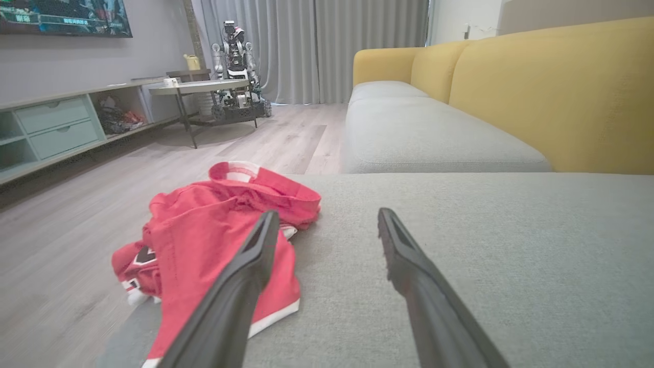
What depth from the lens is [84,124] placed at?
5.133 feet

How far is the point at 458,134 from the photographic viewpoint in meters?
0.759

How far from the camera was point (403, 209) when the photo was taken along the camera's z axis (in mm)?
376

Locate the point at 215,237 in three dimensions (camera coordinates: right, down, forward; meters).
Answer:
(-0.111, 0.062, 0.252)

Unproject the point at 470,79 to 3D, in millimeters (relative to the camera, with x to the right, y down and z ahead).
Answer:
(727, -481, 1226)

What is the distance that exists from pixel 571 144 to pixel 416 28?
3161 mm

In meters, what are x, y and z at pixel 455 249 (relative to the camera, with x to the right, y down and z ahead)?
(0.155, 0.087, 0.293)

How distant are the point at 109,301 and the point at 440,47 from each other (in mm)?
2294

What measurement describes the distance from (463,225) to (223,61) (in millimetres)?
2915

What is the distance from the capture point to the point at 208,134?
2.298m

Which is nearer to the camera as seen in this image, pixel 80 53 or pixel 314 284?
pixel 314 284

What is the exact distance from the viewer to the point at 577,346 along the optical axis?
0.191 m

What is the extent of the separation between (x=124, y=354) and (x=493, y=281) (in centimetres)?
37.1

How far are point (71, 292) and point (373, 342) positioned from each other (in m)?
1.045

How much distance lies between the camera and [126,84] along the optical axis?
69.55 inches

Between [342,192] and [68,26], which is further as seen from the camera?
[68,26]

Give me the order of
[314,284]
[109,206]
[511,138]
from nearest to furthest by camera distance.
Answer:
[314,284]
[511,138]
[109,206]

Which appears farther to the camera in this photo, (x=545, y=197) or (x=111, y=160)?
(x=111, y=160)

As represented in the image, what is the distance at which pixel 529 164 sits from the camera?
64.9 cm

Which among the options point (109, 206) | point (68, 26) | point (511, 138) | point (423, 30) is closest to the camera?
point (511, 138)

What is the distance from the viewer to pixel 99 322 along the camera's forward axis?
0.661m

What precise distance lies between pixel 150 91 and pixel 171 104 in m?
0.373

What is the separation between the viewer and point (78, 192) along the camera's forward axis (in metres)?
1.367
